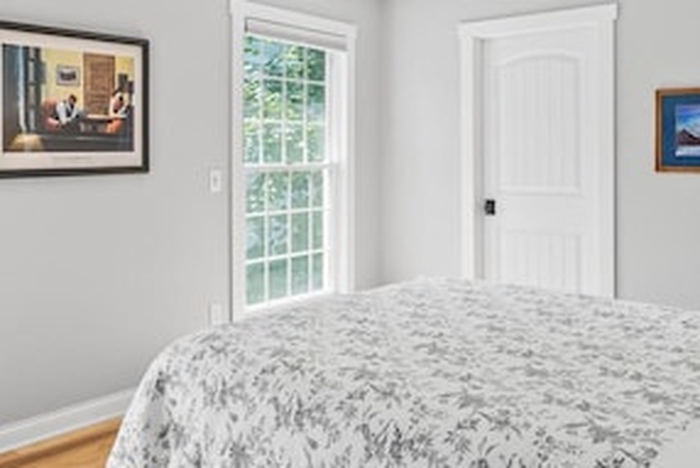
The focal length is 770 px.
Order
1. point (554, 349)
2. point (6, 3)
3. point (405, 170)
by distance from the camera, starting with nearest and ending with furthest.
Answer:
point (554, 349) < point (6, 3) < point (405, 170)

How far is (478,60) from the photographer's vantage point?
4.96 meters

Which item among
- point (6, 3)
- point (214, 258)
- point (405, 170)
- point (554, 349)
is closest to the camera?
point (554, 349)

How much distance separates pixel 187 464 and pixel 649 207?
308 cm

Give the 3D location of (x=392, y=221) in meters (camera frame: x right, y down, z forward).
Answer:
(0.30, -0.10, 5.45)

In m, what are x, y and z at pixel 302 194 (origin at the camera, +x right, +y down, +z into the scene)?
(-0.31, -0.27, 4.96)

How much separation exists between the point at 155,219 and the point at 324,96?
5.28 feet

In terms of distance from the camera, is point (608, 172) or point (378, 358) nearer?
point (378, 358)

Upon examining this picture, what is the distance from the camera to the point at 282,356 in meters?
2.21

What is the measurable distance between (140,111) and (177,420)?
201 cm

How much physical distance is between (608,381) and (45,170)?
2.60 meters

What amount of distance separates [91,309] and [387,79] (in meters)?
2.65

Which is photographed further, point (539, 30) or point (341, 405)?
point (539, 30)

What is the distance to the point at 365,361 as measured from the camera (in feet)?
7.14

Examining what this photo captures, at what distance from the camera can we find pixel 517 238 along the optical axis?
4.93m

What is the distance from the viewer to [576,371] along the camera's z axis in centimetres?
209

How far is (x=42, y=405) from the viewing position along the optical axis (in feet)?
11.9

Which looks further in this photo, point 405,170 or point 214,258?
point 405,170

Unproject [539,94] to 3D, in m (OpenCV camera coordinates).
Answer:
(1.18, -0.88, 4.72)

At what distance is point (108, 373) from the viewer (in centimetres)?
388

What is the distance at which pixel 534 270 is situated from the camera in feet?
16.0

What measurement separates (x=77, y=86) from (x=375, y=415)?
7.93 feet

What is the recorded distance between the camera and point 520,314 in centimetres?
275
